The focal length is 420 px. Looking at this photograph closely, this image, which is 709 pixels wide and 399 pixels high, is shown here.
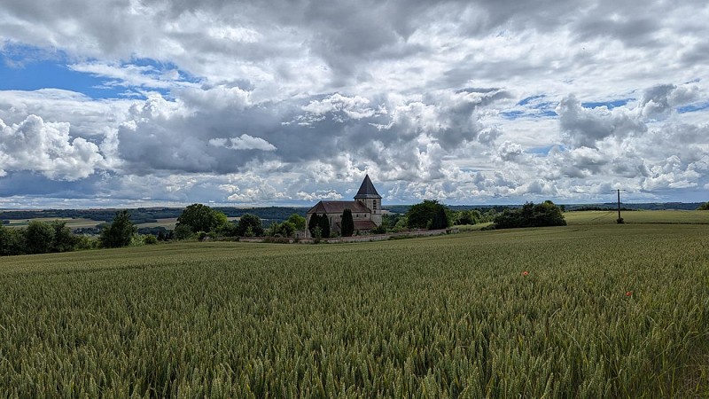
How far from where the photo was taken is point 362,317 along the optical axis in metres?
5.48

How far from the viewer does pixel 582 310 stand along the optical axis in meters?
5.84

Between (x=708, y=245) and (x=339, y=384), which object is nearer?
(x=339, y=384)

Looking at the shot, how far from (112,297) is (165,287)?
143 cm

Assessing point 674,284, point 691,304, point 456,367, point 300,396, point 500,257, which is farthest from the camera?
point 500,257

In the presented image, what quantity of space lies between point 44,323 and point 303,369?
4.93m

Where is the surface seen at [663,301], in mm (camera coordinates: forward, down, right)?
(6348, 1531, 4659)

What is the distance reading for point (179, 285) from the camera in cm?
1052

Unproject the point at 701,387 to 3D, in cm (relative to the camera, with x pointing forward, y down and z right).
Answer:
(372, 166, 306)

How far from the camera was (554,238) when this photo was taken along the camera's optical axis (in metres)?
36.9

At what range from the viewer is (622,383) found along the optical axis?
135 inches

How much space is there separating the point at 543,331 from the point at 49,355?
5183mm

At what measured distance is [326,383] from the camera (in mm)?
3252

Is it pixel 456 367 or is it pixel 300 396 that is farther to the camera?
pixel 456 367

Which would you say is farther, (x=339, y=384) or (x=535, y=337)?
(x=535, y=337)

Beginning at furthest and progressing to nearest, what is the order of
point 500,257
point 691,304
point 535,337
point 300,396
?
point 500,257
point 691,304
point 535,337
point 300,396

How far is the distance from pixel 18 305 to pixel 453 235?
2398 inches

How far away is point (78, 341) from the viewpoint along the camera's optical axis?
17.8 feet

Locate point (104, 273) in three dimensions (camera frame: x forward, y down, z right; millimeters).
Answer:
(14984, 2635, -8915)

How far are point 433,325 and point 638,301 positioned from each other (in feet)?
11.5

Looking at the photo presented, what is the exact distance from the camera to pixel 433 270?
12742 mm

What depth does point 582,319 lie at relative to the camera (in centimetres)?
519

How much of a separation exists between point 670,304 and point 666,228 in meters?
61.4
